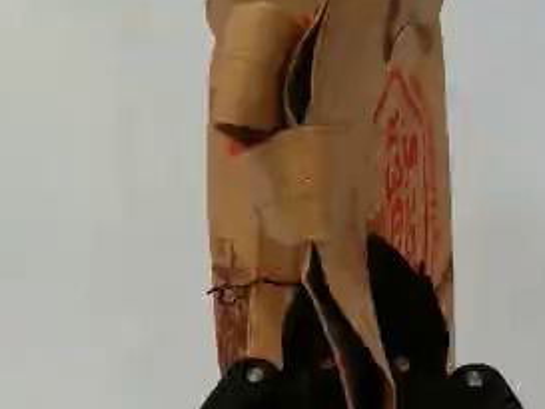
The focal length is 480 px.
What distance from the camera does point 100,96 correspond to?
128.0cm

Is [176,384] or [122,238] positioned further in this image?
[122,238]

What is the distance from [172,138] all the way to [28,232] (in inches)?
13.83

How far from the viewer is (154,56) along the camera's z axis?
1327mm

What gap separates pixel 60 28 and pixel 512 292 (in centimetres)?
135.1

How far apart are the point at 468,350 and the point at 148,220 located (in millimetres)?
704

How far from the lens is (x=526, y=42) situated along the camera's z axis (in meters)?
1.179

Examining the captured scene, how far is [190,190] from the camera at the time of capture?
3.642 ft

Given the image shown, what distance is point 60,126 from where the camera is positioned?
1.247 meters

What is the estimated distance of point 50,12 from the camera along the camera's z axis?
1460 millimetres

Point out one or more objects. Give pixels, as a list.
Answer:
- bag (396, 106)

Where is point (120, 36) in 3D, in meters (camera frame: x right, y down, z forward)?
(-0.407, -0.462, 1.380)

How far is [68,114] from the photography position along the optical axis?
1.263 metres

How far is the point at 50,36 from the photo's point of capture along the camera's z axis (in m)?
1.410

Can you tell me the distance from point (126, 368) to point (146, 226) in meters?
0.285

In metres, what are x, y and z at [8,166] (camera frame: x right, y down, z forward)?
(-0.587, -0.090, 1.208)
